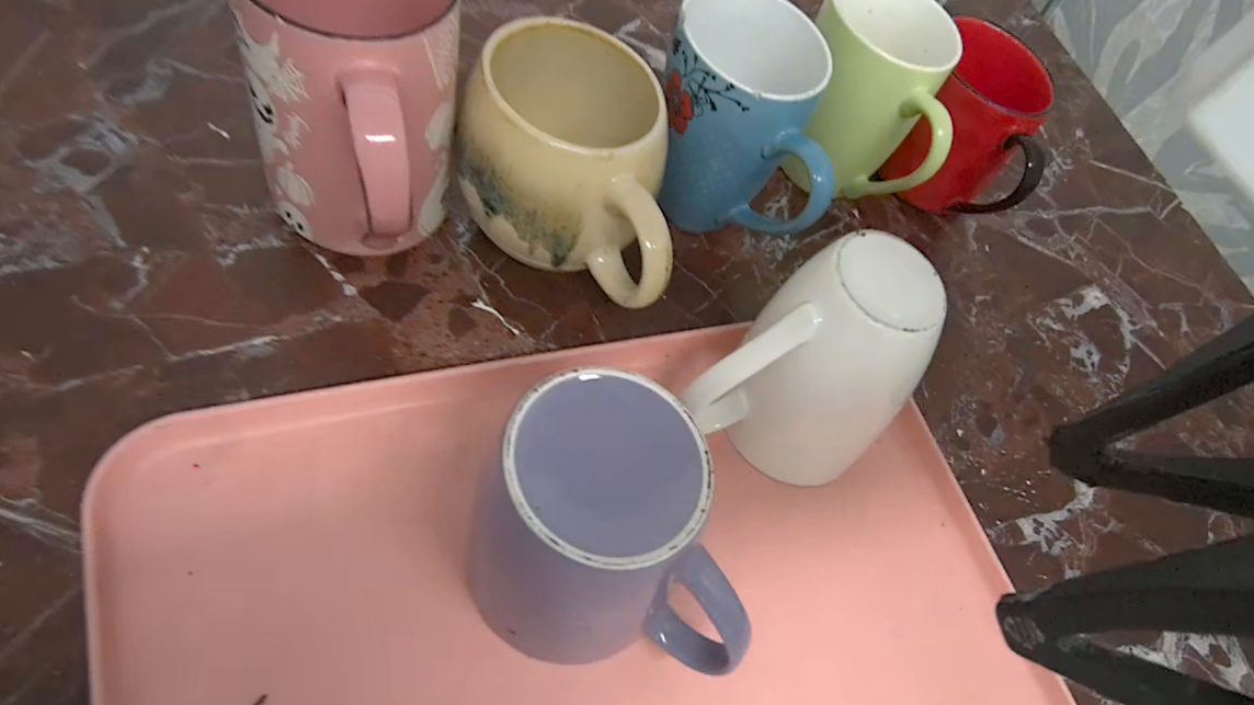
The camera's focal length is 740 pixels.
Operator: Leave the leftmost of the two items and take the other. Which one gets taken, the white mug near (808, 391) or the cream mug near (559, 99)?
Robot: The white mug
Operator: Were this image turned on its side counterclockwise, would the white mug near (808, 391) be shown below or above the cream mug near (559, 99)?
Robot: Above
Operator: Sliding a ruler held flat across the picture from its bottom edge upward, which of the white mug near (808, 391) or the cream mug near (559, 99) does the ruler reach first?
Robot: The white mug
